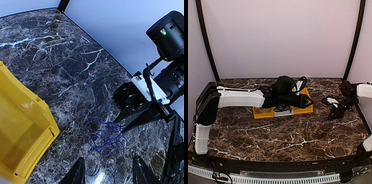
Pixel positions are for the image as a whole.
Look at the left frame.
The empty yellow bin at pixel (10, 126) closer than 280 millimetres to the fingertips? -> Yes
